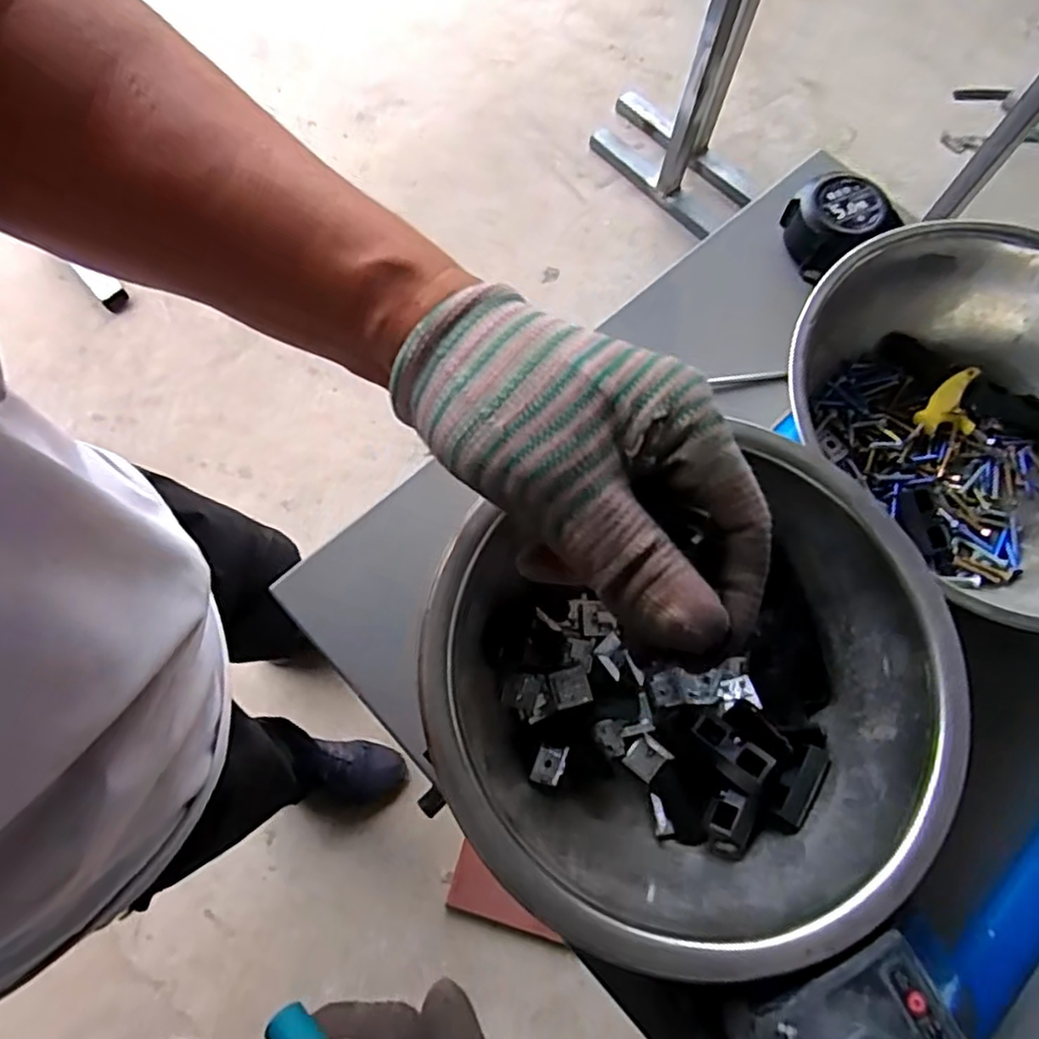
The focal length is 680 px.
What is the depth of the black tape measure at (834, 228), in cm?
46.4
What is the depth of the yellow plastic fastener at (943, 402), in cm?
42.8
